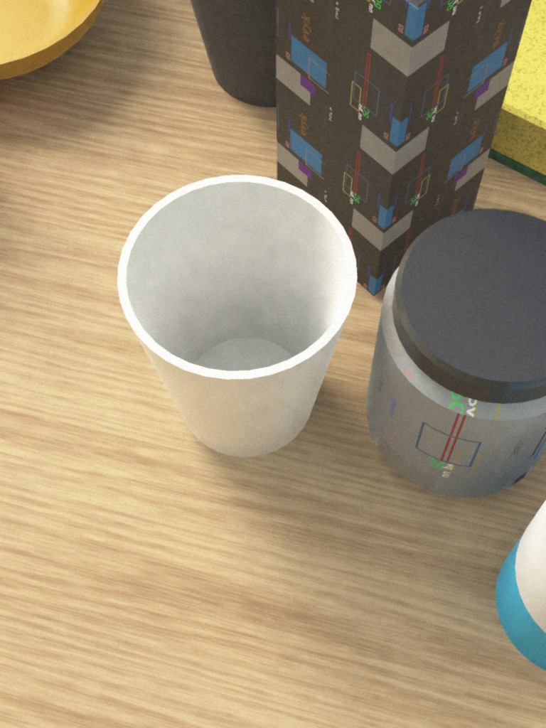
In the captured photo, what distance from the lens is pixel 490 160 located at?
515mm

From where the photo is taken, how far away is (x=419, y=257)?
1.197 feet

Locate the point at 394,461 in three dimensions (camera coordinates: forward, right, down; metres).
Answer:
(0.429, 0.051, 0.041)

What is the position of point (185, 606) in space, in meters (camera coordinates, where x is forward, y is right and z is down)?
(0.415, -0.035, 0.098)

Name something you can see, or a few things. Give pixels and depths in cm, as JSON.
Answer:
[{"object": "jar", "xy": [464, 355], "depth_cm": 34.7}]

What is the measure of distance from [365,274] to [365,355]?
3.8 cm

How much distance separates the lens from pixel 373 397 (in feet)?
1.373

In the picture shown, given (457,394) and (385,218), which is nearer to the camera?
(457,394)

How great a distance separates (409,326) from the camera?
353 millimetres

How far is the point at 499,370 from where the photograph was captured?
1.129 feet

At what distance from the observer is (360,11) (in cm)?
34.6

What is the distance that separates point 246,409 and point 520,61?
236mm

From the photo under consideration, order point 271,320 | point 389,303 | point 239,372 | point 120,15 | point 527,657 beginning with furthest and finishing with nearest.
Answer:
point 120,15
point 271,320
point 527,657
point 389,303
point 239,372

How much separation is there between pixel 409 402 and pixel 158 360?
9.3 cm

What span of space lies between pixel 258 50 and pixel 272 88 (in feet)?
0.104

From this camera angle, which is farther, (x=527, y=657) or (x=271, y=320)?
(x=271, y=320)

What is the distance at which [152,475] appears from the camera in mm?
441

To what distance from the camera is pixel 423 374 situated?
0.362 meters
